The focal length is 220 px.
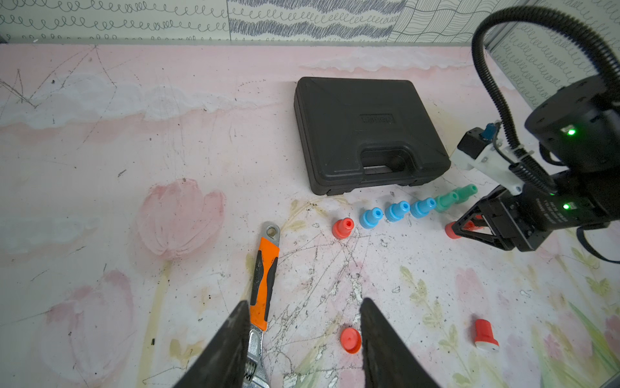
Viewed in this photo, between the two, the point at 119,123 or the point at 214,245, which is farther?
the point at 119,123

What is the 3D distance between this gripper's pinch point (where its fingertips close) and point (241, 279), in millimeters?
215

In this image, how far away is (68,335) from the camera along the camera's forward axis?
0.231m

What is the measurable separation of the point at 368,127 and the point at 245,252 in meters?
0.256

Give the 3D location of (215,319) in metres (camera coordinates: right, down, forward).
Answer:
(-0.108, 0.147, 0.261)

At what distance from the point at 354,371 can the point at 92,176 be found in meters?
0.420

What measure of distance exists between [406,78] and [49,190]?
26.62 inches

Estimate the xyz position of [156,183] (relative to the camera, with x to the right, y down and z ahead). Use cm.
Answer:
(-21.3, -0.7, 31.1)

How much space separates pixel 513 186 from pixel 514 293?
0.669ft

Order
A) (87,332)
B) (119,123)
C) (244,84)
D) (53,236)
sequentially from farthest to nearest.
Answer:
(244,84), (119,123), (53,236), (87,332)

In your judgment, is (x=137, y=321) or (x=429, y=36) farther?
(x=429, y=36)

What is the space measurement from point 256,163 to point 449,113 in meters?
0.460

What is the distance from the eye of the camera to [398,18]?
552 mm

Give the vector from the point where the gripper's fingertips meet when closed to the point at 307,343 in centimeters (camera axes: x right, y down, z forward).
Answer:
(0.2, 13.0, 17.5)

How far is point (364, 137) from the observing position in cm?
33.5

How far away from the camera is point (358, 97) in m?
0.369

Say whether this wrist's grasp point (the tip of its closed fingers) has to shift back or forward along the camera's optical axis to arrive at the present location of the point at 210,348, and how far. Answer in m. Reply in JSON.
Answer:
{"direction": "back", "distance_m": 0.027}

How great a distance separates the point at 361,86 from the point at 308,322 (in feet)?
1.171

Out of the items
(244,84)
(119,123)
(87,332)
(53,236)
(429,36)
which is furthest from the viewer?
(429,36)

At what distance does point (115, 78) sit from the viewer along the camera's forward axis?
365 millimetres

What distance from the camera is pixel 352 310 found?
296mm

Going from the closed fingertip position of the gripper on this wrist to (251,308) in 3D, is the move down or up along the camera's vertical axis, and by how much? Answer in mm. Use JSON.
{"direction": "down", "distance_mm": 84}

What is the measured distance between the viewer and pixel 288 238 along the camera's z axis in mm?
317

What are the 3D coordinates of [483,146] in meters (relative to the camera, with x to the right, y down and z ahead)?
(0.230, -0.051, 0.281)

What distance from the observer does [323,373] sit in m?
0.261

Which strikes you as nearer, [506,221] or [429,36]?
[506,221]

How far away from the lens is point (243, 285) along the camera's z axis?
28.1 centimetres
